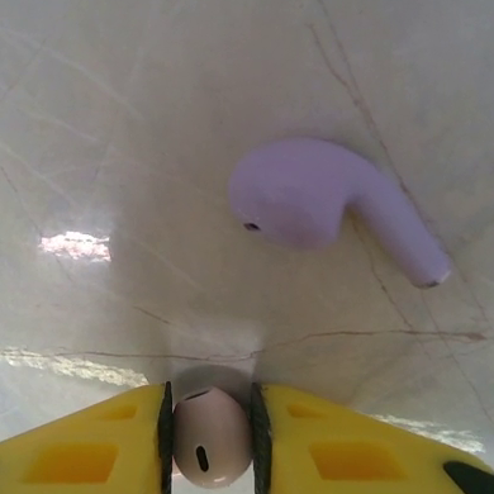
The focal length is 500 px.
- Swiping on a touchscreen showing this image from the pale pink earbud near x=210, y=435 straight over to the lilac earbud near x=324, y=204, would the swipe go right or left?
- Right
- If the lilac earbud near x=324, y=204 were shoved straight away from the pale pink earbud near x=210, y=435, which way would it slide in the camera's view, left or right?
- Right
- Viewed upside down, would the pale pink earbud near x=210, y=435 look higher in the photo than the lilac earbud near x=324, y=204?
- Yes
